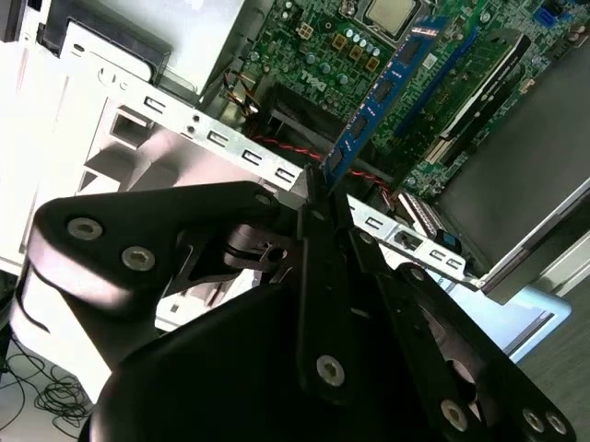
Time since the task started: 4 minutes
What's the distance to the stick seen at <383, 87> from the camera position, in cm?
14.3 centimetres
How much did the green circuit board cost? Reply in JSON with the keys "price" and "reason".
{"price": null, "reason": "The price can't be told from the photo."}
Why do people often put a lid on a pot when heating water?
A lid traps heat and steam, so the water boils sooner and uses less energy.
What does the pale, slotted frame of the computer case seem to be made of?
Sheet metal
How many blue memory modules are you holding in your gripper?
I'm holding one blue memory module.
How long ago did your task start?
4 minutes ago
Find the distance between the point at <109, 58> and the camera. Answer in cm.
18.6 centimetres
